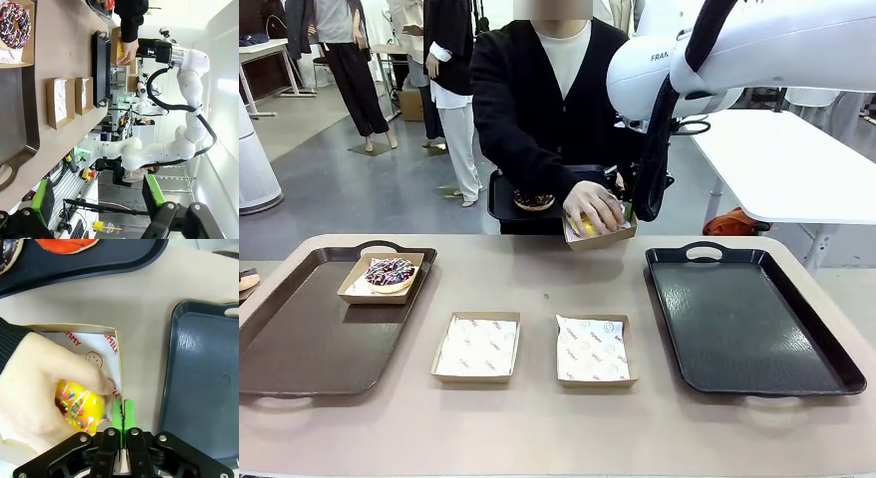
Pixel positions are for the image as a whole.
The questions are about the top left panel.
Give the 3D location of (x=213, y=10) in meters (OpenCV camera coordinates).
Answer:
(2.266, -2.536, 3.270)

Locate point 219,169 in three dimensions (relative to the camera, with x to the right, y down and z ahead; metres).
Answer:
(1.930, 0.941, 3.001)

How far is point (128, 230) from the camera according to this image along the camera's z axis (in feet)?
10.640

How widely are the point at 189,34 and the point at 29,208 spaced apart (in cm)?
469.1

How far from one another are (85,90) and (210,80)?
12.602 feet

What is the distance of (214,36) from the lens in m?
3.310

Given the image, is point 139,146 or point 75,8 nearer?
point 75,8

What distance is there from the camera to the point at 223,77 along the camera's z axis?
3.080 meters

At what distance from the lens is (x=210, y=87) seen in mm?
3765

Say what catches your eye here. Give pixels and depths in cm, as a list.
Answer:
- drizzled donut [13,25]: 24.2 cm

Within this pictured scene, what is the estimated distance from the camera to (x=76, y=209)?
0.961 metres

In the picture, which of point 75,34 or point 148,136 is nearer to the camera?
point 75,34

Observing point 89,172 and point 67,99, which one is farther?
point 89,172

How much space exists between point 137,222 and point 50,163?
3607 mm

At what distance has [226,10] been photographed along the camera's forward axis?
101.45 inches

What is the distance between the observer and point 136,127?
298.9cm

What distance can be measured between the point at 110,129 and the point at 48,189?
2613 millimetres

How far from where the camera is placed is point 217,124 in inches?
131.88
